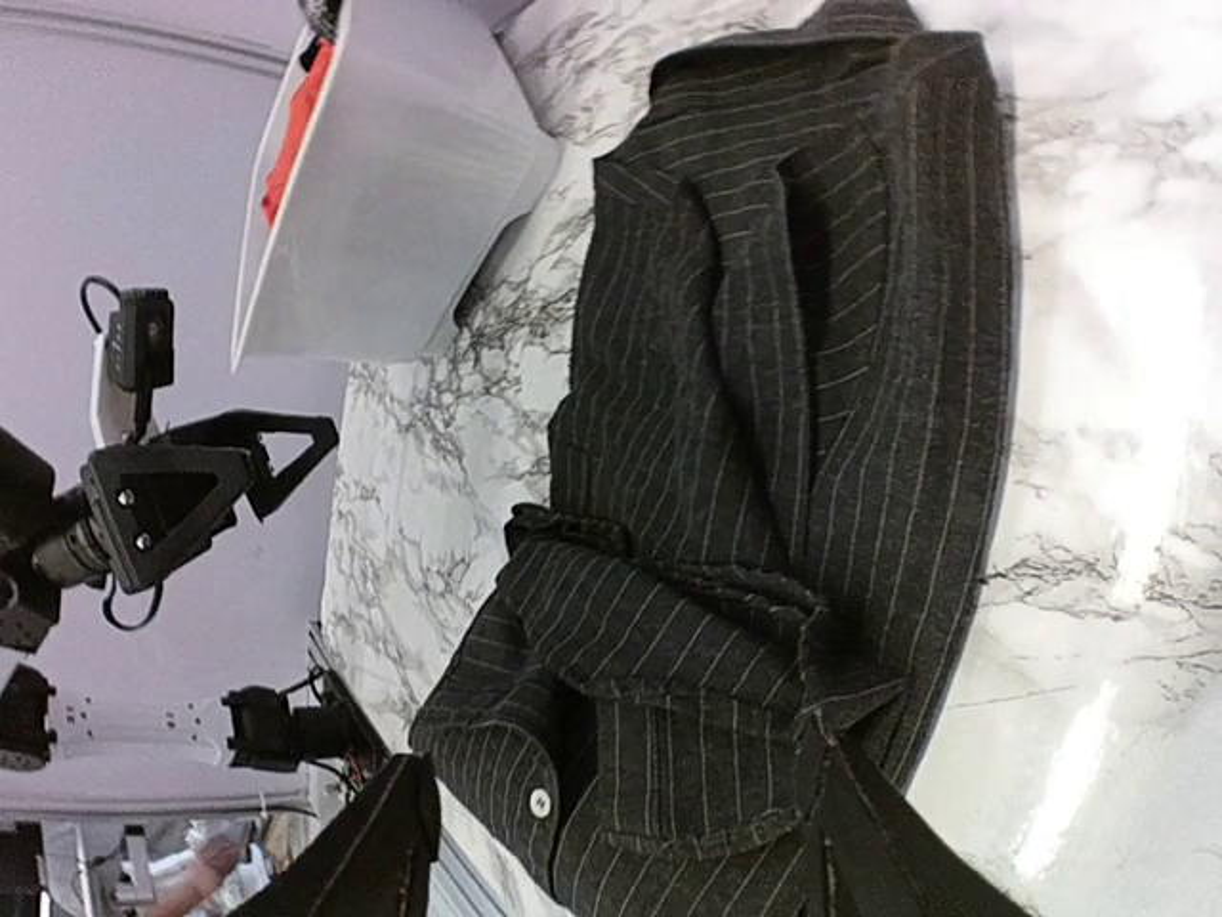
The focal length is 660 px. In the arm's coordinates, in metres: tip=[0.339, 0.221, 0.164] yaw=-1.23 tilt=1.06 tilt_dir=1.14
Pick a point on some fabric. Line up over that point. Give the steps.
Fabric: at (736, 600)
Where the gripper would land: (954, 668)
Offset right in the picture: about -0.078 m
Offset up in the picture: about 0.026 m
Picture right, in the arm's axes = (cos(yaw), sin(yaw)) = (cos(-1.23), sin(-1.23)) = (0.334, -0.942)
Picture up, in the arm's axes = (-sin(yaw), cos(yaw)) = (0.942, 0.334)
Move = offset right * picture right + offset up * picture up = -0.078 * (0.334, -0.942) + 0.026 * (0.942, 0.334) = (-0.002, 0.082) m
Target = tip + move = (0.339, 0.221) + (-0.002, 0.082) = (0.337, 0.303) m
Distance to move = sqrt((-0.002)^2 + 0.082^2) = 0.082 m
Lined up before moving (within 0.02 m)? 0.082 >= 0.02, so no
